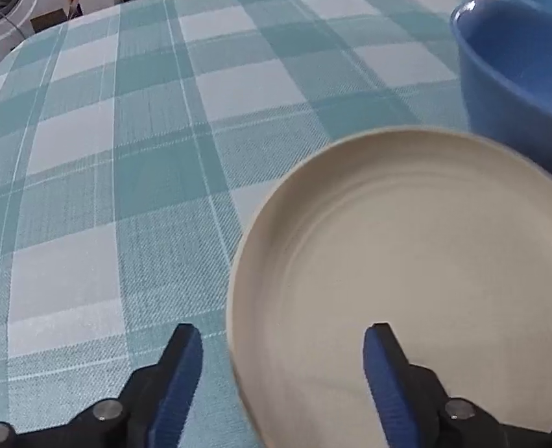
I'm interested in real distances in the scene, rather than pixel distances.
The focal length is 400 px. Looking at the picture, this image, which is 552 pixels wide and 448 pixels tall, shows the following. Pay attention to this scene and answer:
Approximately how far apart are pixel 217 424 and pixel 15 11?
5.011 ft

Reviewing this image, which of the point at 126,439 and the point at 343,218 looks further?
the point at 343,218

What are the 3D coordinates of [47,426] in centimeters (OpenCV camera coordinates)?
(-11.4, 10.0, 15.5)

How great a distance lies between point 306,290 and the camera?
174 millimetres

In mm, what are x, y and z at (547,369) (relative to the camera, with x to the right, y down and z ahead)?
(129, 69, 148)

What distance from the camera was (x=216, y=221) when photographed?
22.9cm

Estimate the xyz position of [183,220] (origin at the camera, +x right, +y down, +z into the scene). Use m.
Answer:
(-0.055, -0.002, 0.231)

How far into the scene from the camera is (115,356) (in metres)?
0.179

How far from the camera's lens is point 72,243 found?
0.223 m

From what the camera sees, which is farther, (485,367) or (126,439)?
(485,367)

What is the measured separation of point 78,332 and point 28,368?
37 millimetres

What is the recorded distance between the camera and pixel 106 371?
6.87 inches

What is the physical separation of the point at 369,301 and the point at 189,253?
101mm

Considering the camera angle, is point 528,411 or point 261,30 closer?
point 528,411

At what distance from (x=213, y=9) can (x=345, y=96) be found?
240 millimetres

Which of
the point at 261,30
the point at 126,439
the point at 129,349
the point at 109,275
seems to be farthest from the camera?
the point at 261,30

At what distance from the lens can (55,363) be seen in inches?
6.94

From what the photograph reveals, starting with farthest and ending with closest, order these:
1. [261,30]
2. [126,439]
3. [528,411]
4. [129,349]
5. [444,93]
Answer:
[261,30] → [444,93] → [129,349] → [528,411] → [126,439]

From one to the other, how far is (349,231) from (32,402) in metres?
0.186

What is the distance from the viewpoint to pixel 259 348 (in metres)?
0.150

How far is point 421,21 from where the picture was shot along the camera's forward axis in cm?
39.8

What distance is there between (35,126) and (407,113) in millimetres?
318

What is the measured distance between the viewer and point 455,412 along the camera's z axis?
73 mm
